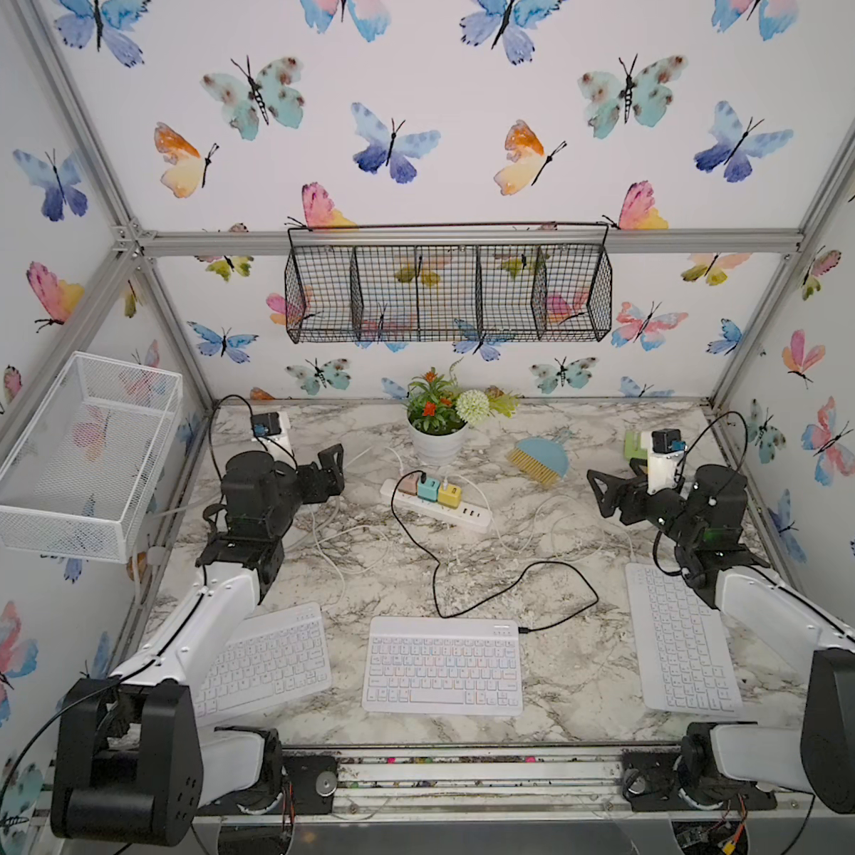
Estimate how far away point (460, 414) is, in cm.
101.2
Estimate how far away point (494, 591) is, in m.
0.94
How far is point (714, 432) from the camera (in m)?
1.21
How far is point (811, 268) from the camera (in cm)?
96.8
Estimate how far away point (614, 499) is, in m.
0.78
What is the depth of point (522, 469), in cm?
110.6
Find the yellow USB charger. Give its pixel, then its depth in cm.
(450, 496), 99.3 cm
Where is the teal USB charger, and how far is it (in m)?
(428, 490), 1.002 m
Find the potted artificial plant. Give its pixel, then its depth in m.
(439, 415), 1.006 m
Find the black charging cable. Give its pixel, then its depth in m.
(594, 591), 0.941 m
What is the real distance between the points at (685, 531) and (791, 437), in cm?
47.8
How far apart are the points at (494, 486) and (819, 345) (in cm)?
63.3
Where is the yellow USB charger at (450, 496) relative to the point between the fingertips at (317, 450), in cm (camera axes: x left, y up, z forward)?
-21.4, -8.4, 14.3
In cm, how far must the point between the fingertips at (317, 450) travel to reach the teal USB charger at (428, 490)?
24.2
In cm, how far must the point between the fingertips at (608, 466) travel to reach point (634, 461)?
4.6
